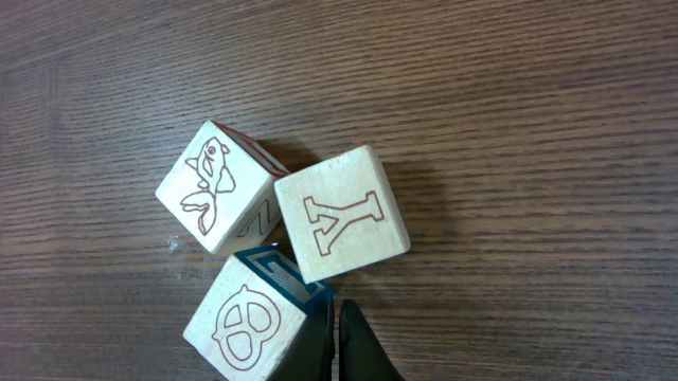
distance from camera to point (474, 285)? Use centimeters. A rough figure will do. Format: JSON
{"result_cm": 11}
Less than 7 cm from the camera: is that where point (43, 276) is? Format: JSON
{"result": false}
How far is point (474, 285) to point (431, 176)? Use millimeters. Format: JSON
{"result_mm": 38}
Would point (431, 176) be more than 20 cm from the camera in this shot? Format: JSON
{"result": false}
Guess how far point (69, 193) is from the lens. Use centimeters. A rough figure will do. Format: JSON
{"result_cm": 16}
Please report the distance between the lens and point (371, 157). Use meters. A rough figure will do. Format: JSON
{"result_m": 0.09}
